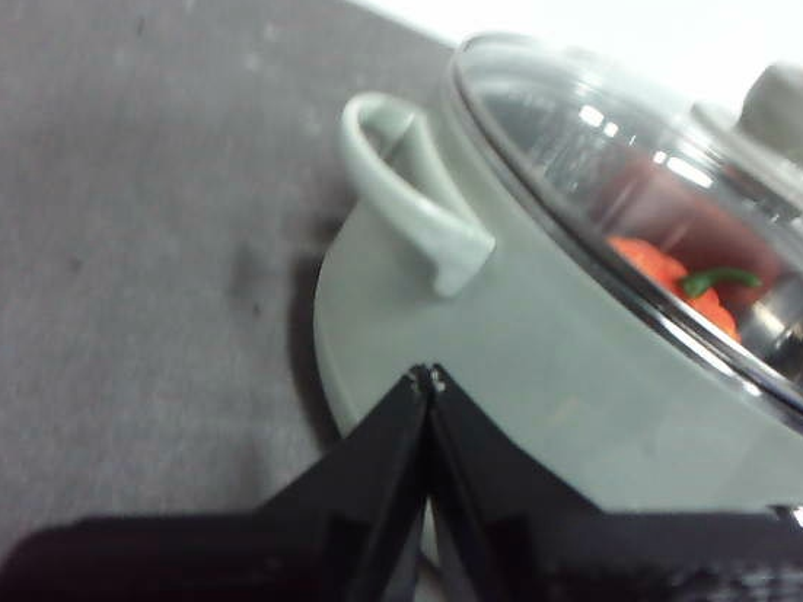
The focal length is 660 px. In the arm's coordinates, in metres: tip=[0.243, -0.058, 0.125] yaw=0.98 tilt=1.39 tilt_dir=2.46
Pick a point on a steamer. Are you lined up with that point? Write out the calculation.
Steamer: pixel (531, 353)
Going straight down, the gripper lands: below the picture
Offset right in the picture ≈ 0.041 m
Offset up in the picture ≈ 0.046 m
Picture right, in the arm's axes = (cos(yaw), sin(yaw)) = (cos(0.98), sin(0.98)) = (0.557, 0.830)
Picture up, in the arm's axes = (-sin(yaw), cos(yaw)) = (-0.830, 0.557)
Move = offset right × picture right + offset up × picture up = 0.041 × (0.557, 0.830) + 0.046 × (-0.830, 0.557) = (-0.015, 0.060) m
Goal = tip + move = (0.243, -0.058) + (-0.015, 0.060) = (0.228, 0.002) m
Distance to move = √((-0.015)² + 0.060²) = 0.062 m
Lined up (within 0.02 m)? 0.062 ≥ 0.02, so no
